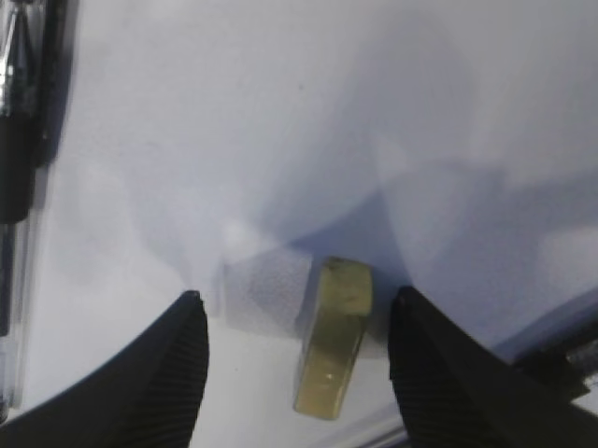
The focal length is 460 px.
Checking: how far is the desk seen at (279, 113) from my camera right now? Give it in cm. It's roughly 10.6 centimetres from the lens.
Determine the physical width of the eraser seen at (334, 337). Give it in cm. About 1.3 centimetres, judging by the image.
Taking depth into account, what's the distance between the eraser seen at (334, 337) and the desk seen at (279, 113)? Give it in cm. Roughly 5.2 centimetres.
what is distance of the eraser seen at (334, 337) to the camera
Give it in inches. Somewhere near 4.0 inches.
